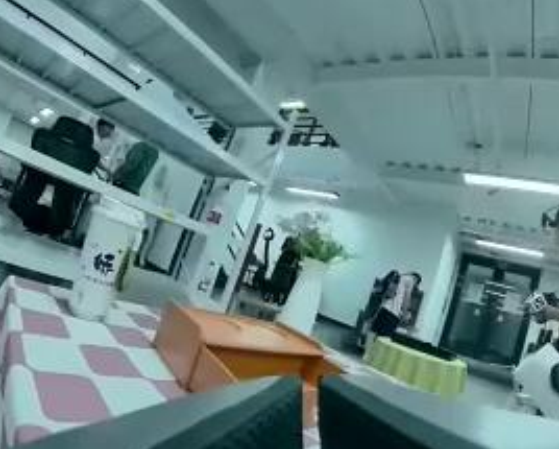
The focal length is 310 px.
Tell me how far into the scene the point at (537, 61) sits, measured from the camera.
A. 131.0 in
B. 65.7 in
B
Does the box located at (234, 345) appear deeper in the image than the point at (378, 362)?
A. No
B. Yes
A
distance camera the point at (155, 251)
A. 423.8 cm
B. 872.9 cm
A
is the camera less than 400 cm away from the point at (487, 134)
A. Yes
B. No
A
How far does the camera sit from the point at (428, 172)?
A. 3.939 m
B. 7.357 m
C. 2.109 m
A
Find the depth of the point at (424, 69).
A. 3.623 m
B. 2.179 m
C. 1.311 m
B
